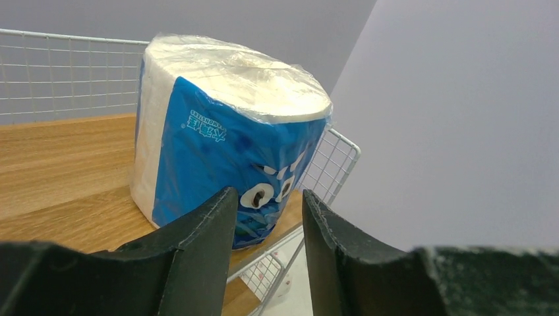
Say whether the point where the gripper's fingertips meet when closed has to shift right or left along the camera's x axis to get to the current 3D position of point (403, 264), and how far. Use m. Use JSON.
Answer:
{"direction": "right", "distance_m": 0.021}

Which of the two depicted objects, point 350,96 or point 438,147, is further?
point 350,96

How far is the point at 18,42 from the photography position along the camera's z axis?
7.72 inches

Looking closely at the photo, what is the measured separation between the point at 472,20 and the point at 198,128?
665mm

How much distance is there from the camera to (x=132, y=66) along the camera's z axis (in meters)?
0.259

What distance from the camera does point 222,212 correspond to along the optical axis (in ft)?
0.373

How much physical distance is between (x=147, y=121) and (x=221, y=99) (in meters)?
0.052

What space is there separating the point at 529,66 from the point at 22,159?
74.0 cm

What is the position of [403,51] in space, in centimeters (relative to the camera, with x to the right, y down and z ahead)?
(29.6, -26.1, 66.9)

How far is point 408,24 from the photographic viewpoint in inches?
25.64

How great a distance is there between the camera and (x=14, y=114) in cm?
21.2

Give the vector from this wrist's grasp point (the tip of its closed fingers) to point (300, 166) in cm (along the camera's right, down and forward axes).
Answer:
(1.8, -1.4, 1.0)

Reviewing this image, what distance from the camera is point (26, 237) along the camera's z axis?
0.489 feet

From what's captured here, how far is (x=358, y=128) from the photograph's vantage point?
30.77 inches

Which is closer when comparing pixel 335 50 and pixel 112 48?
pixel 112 48

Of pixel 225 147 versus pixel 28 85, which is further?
pixel 28 85

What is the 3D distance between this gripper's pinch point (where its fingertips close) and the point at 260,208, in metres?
0.014

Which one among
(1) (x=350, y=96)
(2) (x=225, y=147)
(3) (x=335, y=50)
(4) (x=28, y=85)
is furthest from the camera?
(1) (x=350, y=96)

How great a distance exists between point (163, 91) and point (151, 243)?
3.54 inches

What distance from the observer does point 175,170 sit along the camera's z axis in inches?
6.18

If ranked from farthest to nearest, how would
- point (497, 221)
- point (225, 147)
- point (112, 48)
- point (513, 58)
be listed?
point (497, 221)
point (513, 58)
point (112, 48)
point (225, 147)

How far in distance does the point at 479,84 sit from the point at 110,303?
71.5 cm

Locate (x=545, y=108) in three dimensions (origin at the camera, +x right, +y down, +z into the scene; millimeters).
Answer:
(492, -98, 519)

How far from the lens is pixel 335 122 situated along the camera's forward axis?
0.829 m

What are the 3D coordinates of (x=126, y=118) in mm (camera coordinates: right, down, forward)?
(-142, -40, 265)

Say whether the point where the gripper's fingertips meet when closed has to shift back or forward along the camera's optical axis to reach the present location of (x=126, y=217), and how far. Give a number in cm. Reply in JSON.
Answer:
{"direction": "forward", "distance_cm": 3.1}

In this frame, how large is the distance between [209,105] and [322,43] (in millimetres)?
591
